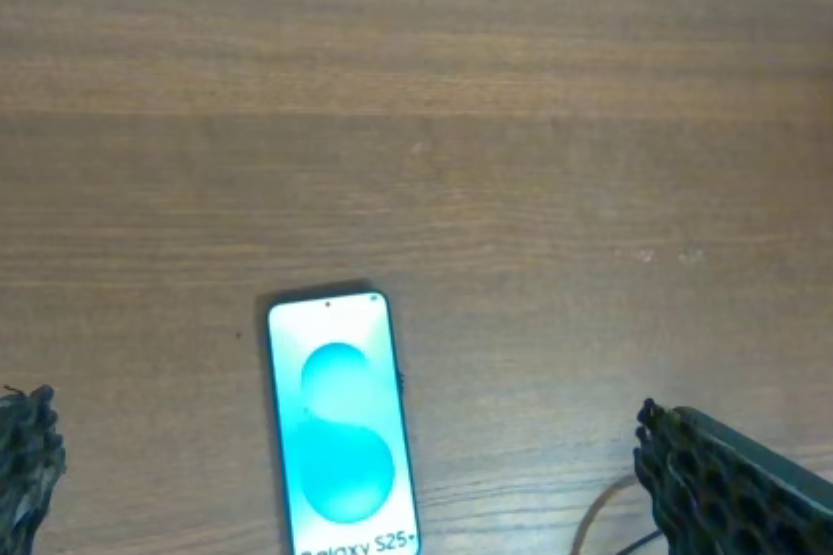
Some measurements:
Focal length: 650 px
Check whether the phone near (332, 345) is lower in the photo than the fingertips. No.
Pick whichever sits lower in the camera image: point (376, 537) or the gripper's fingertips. Point (376, 537).
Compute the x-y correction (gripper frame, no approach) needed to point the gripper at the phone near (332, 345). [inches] 0.7 inches left / 6.7 inches down.
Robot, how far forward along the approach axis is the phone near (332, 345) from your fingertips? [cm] 23.8 centimeters.
